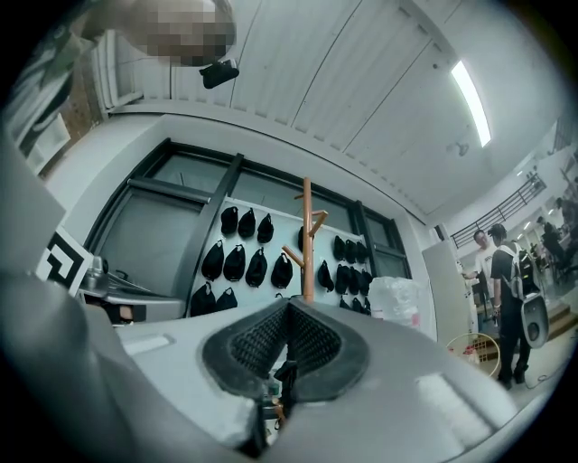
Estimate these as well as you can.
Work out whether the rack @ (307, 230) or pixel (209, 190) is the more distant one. pixel (209, 190)
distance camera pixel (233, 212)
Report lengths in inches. 41.3
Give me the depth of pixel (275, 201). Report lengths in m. 1.425
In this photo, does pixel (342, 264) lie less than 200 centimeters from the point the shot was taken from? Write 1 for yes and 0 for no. 1
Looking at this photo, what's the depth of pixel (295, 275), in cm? 104.5
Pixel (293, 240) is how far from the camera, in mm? 1189
